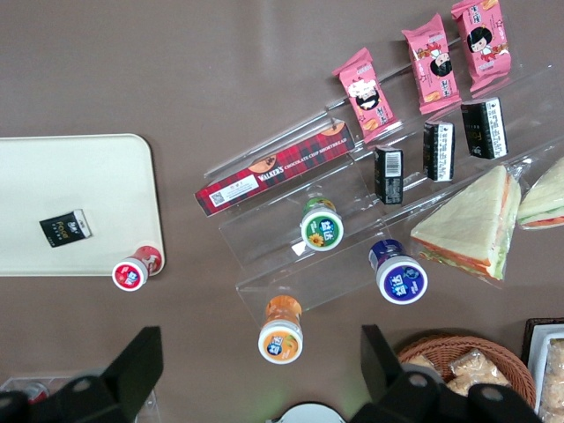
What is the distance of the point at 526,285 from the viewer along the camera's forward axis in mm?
629

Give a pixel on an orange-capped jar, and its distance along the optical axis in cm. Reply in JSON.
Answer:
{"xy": [280, 334], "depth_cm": 41.6}

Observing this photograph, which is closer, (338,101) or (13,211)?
(338,101)

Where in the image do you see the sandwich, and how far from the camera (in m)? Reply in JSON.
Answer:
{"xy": [467, 224], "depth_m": 0.389}

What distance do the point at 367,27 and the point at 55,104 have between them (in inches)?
21.28

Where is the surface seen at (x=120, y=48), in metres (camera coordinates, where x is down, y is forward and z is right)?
(-0.270, 0.556, -0.274)

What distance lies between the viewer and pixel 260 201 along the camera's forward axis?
59.7cm

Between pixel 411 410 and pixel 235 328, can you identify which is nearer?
pixel 411 410

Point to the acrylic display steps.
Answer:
[352, 239]

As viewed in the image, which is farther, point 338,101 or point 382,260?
point 338,101

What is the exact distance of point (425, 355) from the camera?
2.107ft

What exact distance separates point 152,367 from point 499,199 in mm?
401

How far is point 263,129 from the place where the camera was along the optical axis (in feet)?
1.900

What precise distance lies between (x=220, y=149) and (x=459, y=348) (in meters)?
0.576

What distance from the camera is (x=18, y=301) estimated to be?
69.1 centimetres

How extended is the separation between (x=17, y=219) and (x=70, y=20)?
378 mm

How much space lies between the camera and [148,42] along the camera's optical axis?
1.811 ft

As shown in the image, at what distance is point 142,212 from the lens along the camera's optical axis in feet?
2.050

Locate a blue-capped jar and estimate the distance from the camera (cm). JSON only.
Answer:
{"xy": [397, 275], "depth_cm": 38.7}

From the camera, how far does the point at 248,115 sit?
1.882ft

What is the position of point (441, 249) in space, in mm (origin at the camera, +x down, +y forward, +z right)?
(45, 398, 184)
